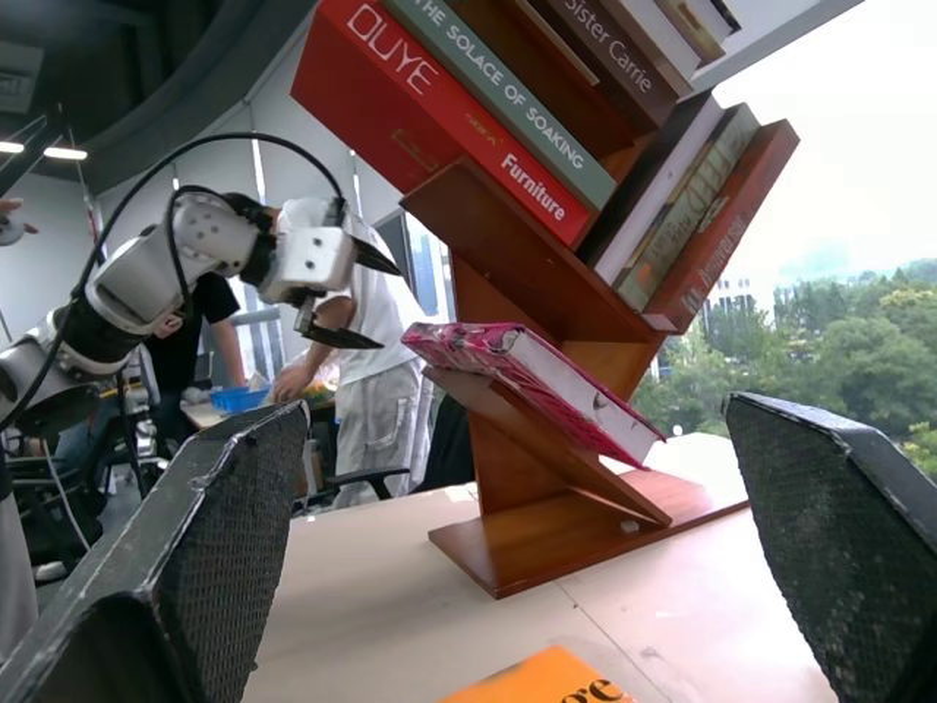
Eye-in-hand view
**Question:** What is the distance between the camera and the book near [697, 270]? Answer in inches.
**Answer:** 17 inches

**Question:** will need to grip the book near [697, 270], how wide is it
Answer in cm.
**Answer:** 3 centimetres

